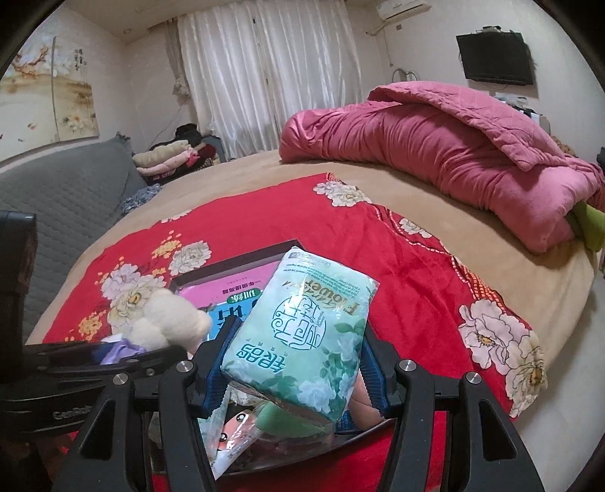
depth of pixel [483, 253]
I need it in mm. No need to be exact. Leave out the unit.
302
Could you estimate how far pixel [388, 202] is from the camera (mm)? No need to be exact. Leave out the unit.
527
How far is pixel [490, 264] away from pixel [388, 202] (mm)? No need to be exact. Leave out the unit.
301
Distance of pixel [301, 382] from the lens (mm)? No need to be exact. Leave out the unit.
80
What depth would a depth sensor at the camera report for pixel [466, 223] (mm)? No need to be exact. Leave out the unit.
382
